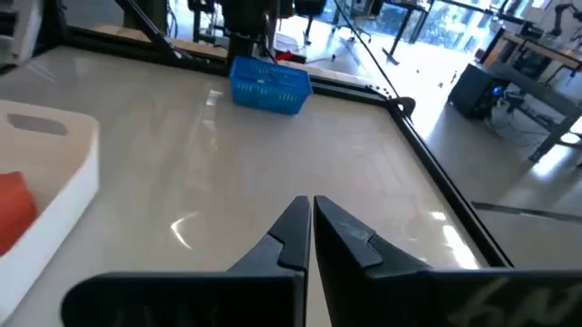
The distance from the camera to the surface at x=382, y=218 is 0.398 m.
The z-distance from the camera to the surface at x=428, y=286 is 0.037 m.
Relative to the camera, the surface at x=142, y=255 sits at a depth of 0.280 m.
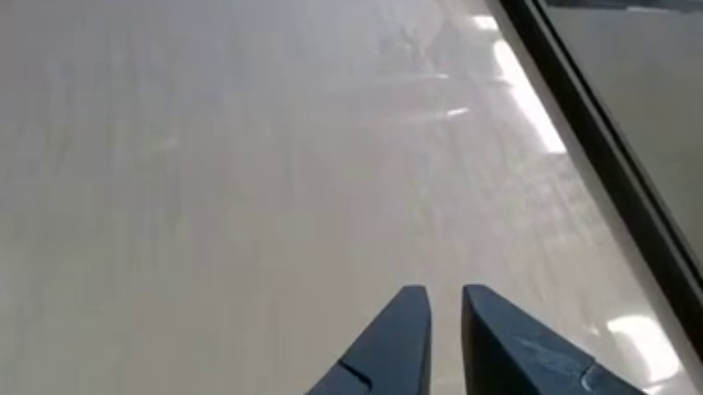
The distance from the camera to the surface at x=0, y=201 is 0.258 m.
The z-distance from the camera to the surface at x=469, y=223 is 0.328 m.
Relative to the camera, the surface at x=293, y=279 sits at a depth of 0.279 m.
